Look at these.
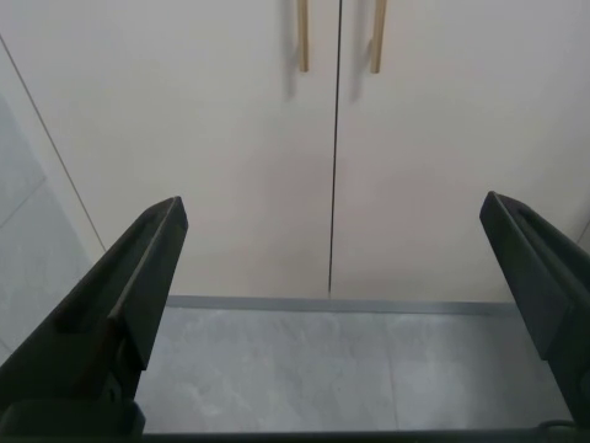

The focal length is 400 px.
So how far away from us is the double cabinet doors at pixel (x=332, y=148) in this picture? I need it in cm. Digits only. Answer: 54.5
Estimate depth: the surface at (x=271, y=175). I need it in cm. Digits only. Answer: 58.2
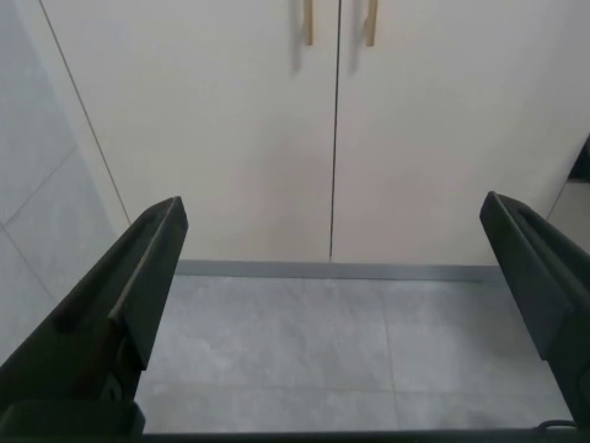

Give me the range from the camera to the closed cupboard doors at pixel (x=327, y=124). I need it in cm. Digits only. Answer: 63.4
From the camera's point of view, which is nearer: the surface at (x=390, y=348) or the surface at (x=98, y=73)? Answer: surface at (x=98, y=73)
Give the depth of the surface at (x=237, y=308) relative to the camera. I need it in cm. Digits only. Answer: 92.4
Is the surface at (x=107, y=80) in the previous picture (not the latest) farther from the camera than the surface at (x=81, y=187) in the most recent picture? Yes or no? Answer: No.
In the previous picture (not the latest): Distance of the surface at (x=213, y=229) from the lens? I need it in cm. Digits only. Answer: 66.4
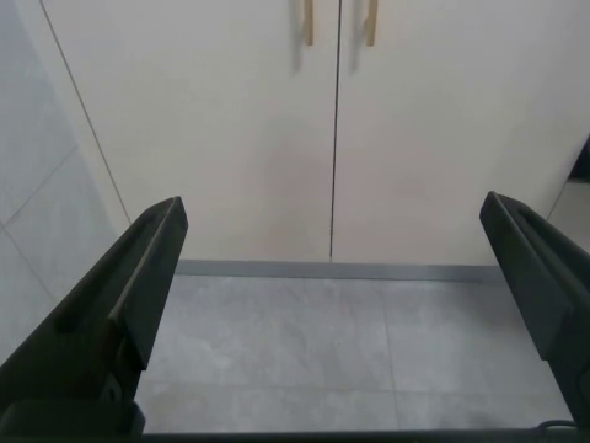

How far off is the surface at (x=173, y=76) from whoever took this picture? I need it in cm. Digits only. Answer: 59.3
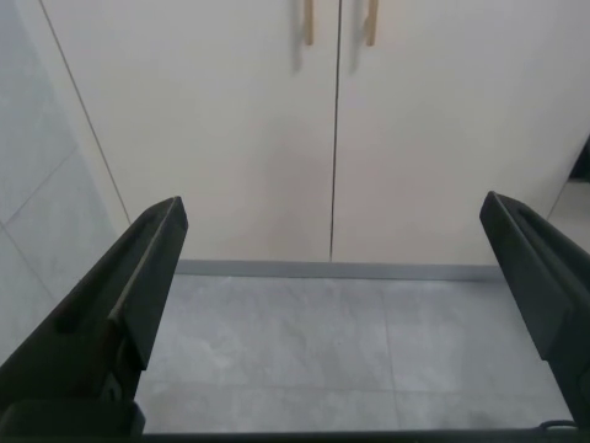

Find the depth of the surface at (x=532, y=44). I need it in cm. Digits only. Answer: 53.2
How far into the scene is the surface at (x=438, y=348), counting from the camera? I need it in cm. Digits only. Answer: 82.6
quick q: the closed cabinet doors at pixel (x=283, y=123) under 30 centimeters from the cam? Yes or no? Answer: No.
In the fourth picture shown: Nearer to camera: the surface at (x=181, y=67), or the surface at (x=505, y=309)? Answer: surface at (x=181, y=67)
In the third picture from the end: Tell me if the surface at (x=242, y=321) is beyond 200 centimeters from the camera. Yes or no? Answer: No.
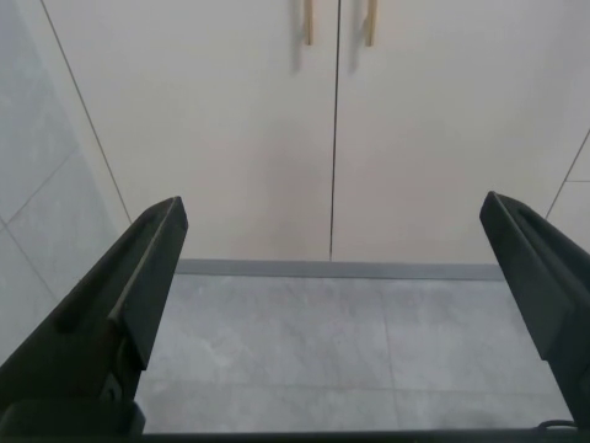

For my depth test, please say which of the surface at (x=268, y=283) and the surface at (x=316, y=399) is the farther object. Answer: surface at (x=268, y=283)
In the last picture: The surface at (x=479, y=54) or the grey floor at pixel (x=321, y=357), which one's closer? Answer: surface at (x=479, y=54)
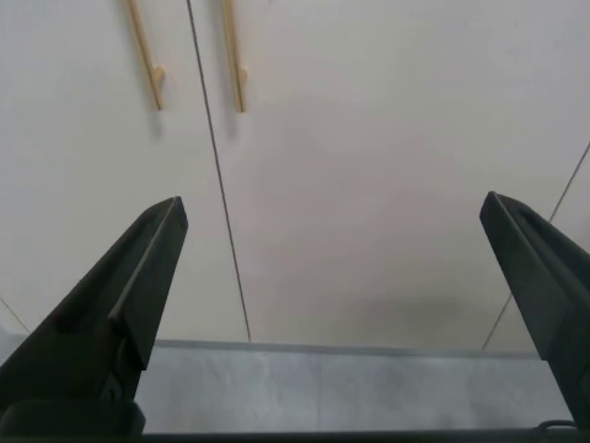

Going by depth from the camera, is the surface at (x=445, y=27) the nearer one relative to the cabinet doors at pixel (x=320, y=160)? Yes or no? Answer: Yes.
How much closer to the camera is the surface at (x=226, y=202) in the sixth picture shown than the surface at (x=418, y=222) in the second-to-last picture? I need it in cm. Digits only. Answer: 30.7
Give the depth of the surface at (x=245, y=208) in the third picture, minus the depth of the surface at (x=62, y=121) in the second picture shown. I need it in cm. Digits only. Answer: 13.5
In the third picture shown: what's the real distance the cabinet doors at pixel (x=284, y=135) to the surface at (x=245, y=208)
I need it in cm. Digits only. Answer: 18.0
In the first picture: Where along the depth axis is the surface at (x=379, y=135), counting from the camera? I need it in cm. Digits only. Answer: 52.7
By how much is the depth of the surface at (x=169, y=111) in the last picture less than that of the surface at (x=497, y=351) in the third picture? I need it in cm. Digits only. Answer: 42.4
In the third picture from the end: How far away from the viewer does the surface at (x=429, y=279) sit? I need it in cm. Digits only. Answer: 94.9
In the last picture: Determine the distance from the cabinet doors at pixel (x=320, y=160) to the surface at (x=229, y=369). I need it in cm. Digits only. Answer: 54.6
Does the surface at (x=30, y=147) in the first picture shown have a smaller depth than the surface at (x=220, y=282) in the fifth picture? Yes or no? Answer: Yes.
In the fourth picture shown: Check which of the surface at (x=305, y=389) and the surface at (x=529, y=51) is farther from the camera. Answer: surface at (x=305, y=389)
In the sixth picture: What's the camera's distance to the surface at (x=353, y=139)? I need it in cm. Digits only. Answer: 40.2
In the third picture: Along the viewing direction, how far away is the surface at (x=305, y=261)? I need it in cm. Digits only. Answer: 87.2
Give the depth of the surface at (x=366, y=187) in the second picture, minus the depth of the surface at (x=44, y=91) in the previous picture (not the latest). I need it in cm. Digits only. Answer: 13.0
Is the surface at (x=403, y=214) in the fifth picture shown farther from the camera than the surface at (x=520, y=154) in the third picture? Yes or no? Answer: Yes.
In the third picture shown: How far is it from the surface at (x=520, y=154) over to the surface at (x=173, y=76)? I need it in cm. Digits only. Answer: 56.9
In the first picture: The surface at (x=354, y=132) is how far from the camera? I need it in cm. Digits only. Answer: 52.5
